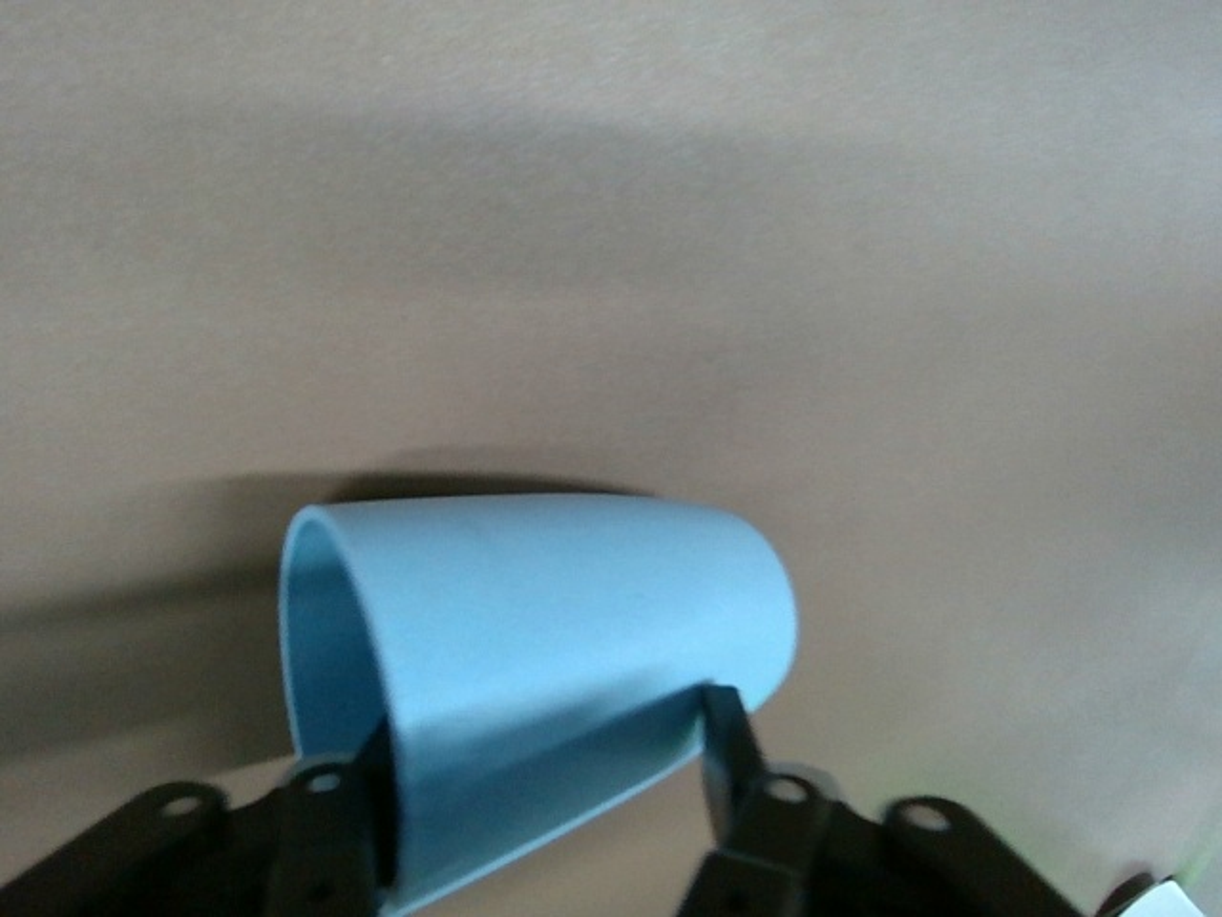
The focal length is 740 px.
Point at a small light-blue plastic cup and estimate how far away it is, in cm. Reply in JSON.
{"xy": [531, 639], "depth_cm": 12.3}
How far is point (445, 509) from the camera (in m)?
0.14
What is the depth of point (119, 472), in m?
0.14
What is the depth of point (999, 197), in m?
0.22
